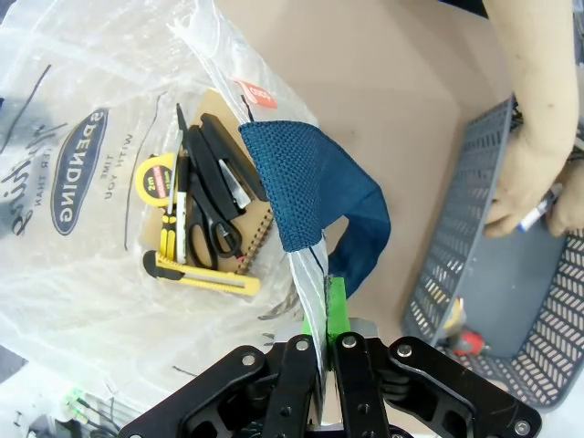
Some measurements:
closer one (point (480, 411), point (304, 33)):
point (480, 411)
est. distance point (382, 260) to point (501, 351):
23.3 cm
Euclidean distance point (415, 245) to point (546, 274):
21.4 cm
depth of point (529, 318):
37.8 cm
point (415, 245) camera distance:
38.3 cm
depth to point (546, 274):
37.1 cm
